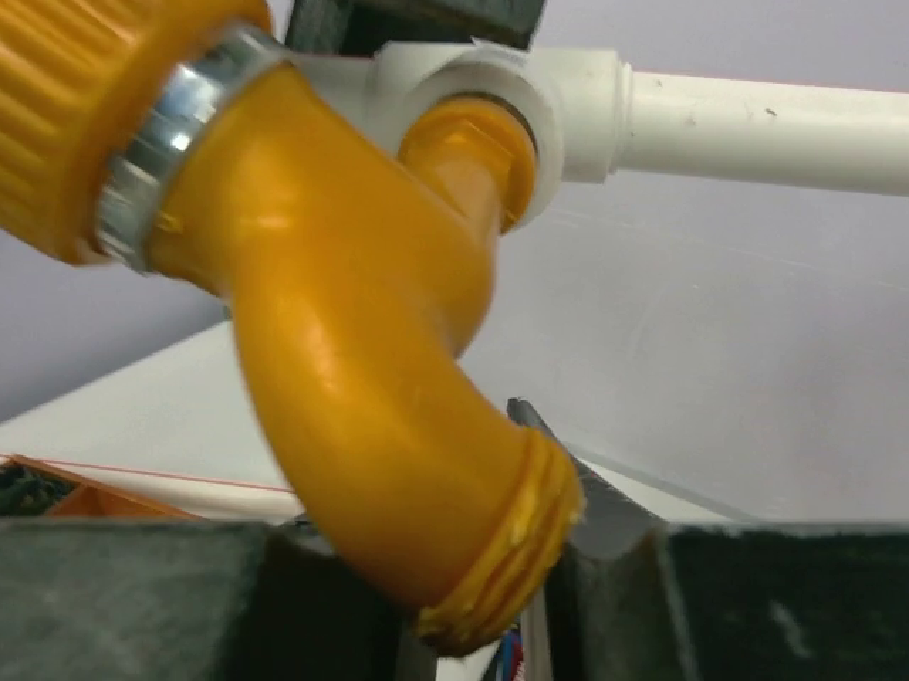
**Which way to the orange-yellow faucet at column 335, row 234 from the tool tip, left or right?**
For the orange-yellow faucet at column 335, row 234, it's left.

